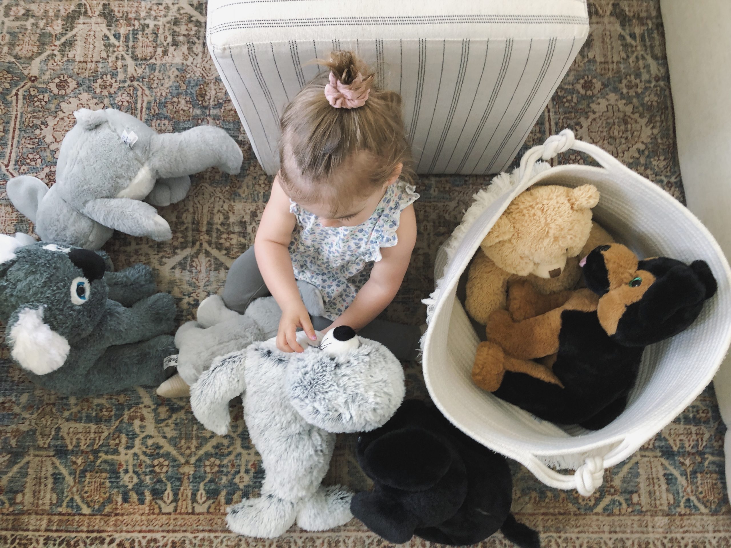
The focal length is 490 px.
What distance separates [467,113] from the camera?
86cm

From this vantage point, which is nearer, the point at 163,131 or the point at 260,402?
the point at 260,402

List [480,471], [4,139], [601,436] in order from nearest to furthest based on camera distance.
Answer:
[601,436]
[480,471]
[4,139]

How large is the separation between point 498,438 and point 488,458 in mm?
162

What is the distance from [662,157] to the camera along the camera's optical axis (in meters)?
1.18

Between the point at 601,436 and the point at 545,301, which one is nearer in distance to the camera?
the point at 601,436

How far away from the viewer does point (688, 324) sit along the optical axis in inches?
31.1

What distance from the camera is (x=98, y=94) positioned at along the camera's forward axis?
1177 millimetres

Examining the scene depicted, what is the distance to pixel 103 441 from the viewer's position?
1024 millimetres

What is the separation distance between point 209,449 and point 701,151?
4.04ft

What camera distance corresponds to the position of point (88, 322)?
35.5 inches

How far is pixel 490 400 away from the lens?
0.95 metres

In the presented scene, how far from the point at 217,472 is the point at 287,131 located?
28.8 inches

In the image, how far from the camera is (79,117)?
1000 mm

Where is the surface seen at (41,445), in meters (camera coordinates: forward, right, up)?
(1.02, -0.67, -0.36)

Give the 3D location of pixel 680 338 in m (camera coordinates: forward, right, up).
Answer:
(0.85, 0.54, -0.11)

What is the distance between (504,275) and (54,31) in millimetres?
1205

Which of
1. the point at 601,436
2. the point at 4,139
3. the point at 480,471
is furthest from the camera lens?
the point at 4,139

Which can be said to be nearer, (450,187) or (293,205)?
(293,205)

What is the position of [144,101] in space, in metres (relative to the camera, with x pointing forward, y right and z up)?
(1.17, -0.53, 0.41)

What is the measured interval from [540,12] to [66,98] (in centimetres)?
107

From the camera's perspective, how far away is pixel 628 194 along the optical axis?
2.74ft

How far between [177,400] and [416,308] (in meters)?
0.55
